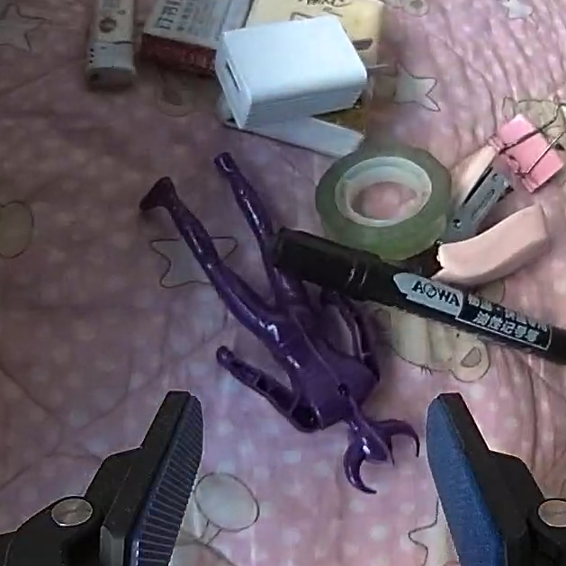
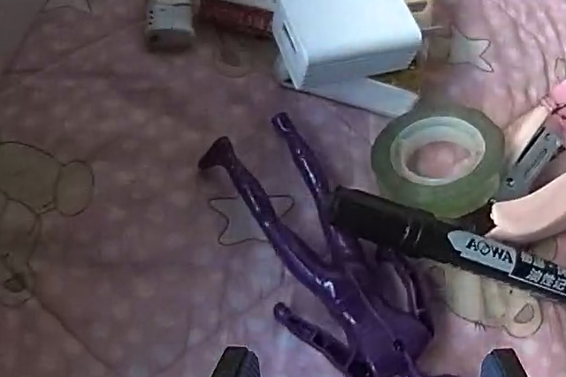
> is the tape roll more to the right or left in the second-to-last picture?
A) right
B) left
A
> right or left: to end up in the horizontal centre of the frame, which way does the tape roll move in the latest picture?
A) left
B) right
A
